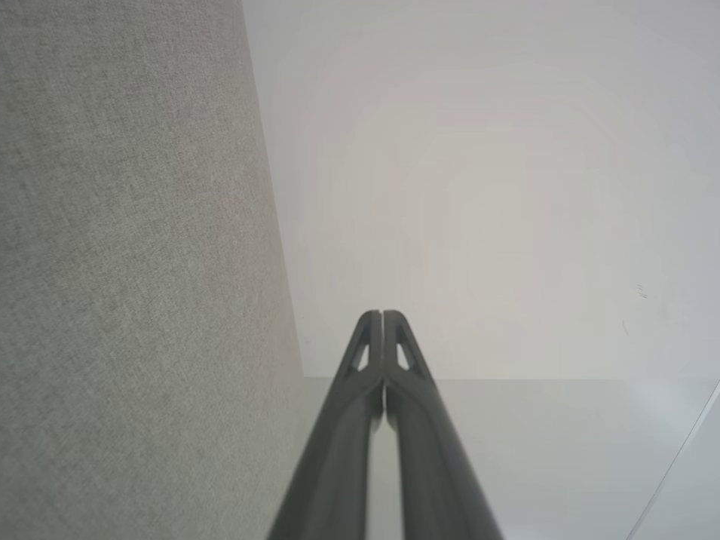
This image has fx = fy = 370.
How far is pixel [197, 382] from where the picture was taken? Around 25.5 cm.
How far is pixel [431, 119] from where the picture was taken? Around 50.8 cm.
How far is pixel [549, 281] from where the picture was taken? Around 59.1 cm.
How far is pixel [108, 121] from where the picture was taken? Around 18.0 cm.
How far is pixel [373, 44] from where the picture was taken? Around 48.0 cm.
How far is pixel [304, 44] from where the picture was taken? Around 49.3 cm.
